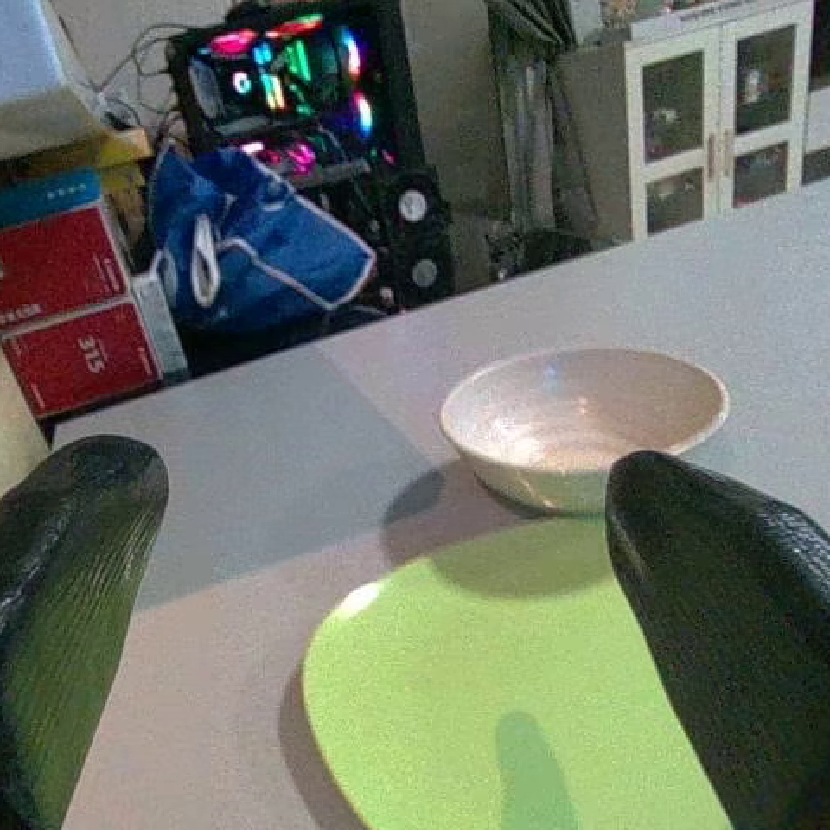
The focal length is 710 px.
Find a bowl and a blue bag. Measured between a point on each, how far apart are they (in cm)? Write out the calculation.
Bowl: at (542, 424), depth ≈ 46.6 cm
Blue bag: at (255, 258), depth ≈ 87.2 cm
Difference across the image ≈ 30.4 cm
Depth difference = 87.2 - 46.6 = 40.6 cm
Straight-line distance = √(difference across the image² + depth difference²) = √(30.4² + 40.6²) = 50.7 cm
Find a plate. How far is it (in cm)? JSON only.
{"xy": [485, 692], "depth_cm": 31.2}
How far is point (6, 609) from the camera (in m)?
0.062
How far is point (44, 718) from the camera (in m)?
0.067
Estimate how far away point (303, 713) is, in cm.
32.8
